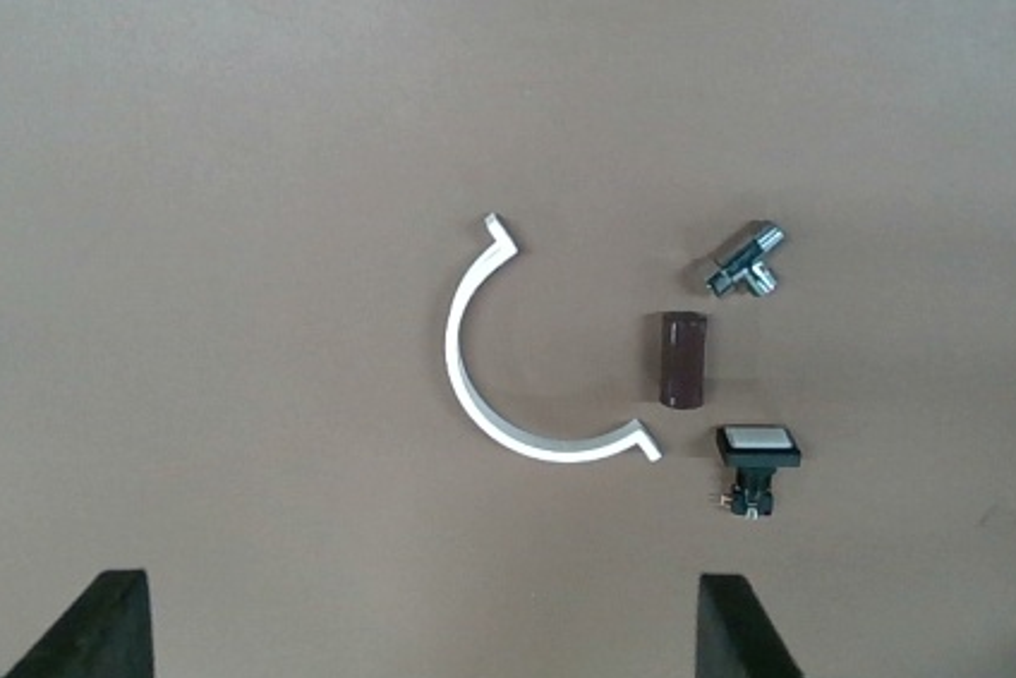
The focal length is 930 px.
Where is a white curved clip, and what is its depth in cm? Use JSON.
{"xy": [631, 434], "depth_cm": 62.8}
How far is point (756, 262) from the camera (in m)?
0.605
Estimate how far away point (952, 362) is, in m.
0.633
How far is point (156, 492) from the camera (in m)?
0.672
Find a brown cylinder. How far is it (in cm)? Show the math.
Pixel: (684, 331)
Edges: (682, 312), (682, 408)
Apparent span = 408 − 312 = 96 px
Actual span ≈ 6.4 cm
Depth = focal length × actual span ÷ apparent span = 930 × 6.4 ÷ 96 = 62.0 cm
